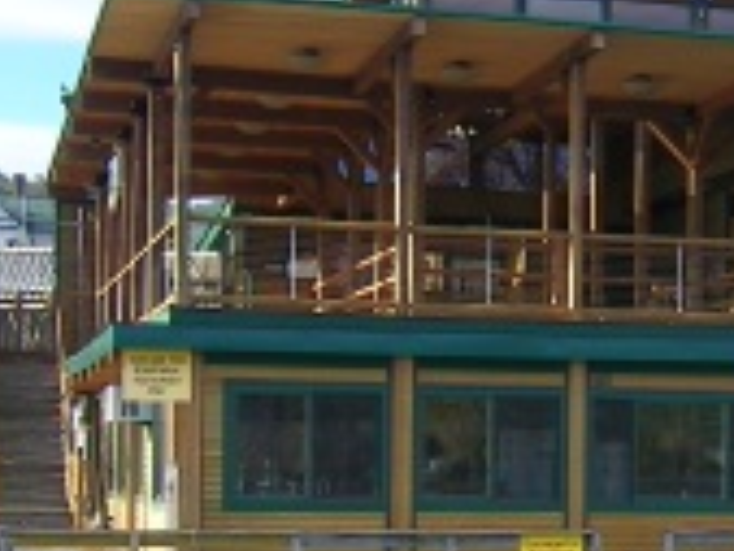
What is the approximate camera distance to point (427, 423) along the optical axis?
83.7 feet

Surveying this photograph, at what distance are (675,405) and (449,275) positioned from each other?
11.1 feet

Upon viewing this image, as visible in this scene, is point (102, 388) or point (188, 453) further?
point (102, 388)

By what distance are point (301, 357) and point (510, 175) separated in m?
11.4

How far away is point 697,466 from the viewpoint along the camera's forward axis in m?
26.4

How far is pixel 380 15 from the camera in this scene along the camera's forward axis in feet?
80.3

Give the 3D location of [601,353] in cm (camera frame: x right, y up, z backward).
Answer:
(271, -90, -2558)

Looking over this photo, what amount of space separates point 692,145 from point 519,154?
569 cm

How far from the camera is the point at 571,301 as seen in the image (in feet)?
84.4

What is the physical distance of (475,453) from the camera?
2563 centimetres

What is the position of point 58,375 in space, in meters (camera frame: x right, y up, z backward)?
(-5.14, -1.69, -38.14)

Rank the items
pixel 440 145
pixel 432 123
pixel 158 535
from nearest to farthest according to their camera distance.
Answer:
pixel 158 535 < pixel 432 123 < pixel 440 145

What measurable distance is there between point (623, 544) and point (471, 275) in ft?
15.7

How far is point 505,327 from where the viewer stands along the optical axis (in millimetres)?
25285

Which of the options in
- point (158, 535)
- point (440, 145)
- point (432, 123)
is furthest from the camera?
point (440, 145)

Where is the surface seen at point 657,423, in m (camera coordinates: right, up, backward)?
(3.47, -1.76, -26.27)

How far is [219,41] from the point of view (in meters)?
25.8

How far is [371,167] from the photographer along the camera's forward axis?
32.3 m

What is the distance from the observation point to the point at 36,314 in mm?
41167

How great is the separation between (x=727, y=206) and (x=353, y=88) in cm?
802

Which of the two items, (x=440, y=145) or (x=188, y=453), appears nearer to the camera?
(x=188, y=453)

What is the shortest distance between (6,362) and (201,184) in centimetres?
442

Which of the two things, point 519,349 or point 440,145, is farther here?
point 440,145
